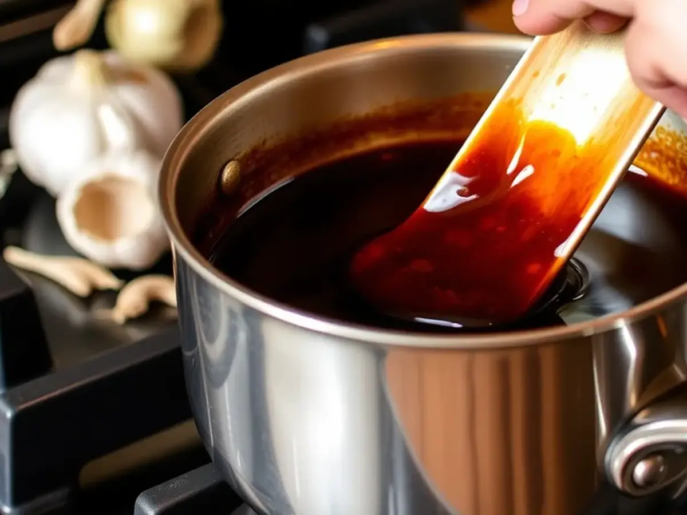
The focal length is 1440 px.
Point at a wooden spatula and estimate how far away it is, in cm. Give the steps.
Location: (516, 189)
Edges: (409, 316), (623, 33)
Size in the image = √((623 − 409)² + (316 − 33)²) = 355 px
Physical size ≈ 13.0 cm
Distance = focal length × physical size / size in the image = 1440 × 13.0 / 355 = 52.7 cm
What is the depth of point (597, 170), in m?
0.521
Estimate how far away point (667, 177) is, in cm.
58.3
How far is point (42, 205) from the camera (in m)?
0.677
